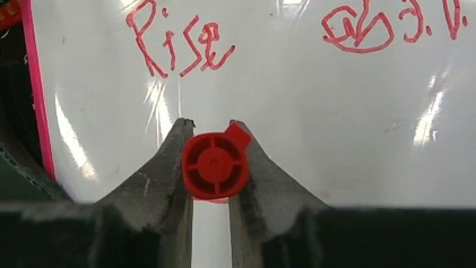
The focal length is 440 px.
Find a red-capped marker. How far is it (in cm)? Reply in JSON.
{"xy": [214, 167], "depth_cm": 9.8}
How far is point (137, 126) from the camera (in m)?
0.250
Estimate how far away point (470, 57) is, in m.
0.215
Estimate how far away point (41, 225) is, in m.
0.033
